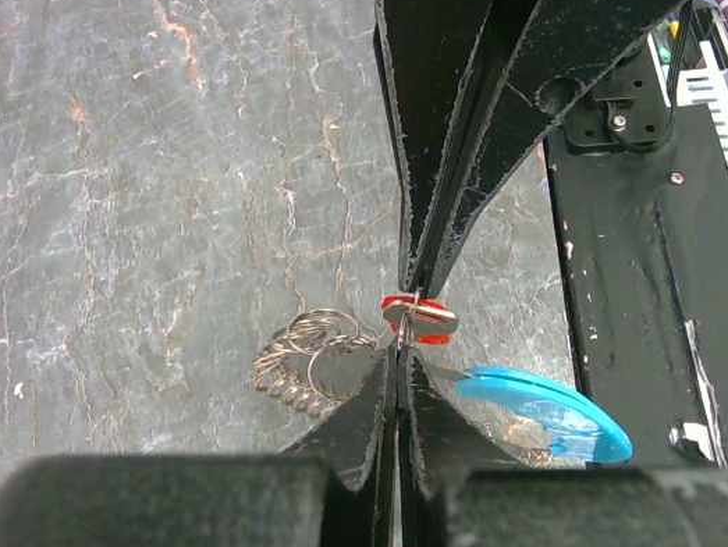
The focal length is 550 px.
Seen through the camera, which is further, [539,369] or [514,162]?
[539,369]

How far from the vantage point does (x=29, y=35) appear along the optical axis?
20.51 inches

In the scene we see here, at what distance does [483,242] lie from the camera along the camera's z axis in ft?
1.153

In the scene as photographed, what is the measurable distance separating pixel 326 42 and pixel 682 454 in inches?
15.47

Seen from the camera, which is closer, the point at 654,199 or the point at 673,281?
the point at 673,281

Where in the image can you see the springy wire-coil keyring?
(311, 368)

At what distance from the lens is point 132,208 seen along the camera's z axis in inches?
16.25

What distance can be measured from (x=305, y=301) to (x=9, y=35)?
1.334 ft

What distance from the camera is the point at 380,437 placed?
0.090m

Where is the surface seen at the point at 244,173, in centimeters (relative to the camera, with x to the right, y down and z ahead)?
(-8.7, -7.3, 40.9)

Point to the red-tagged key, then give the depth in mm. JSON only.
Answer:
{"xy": [418, 316], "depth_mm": 155}

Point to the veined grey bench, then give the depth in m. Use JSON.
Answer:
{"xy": [132, 166], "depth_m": 0.431}

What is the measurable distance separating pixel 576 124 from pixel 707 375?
185mm

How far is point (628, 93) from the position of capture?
0.369 m

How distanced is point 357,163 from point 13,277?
0.845ft

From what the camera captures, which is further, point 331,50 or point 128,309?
point 331,50

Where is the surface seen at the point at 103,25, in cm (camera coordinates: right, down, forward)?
(-23.2, -22.2, 51.1)

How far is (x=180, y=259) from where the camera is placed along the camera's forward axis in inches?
15.20

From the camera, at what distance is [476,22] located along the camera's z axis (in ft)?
0.293

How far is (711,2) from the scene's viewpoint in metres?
0.402
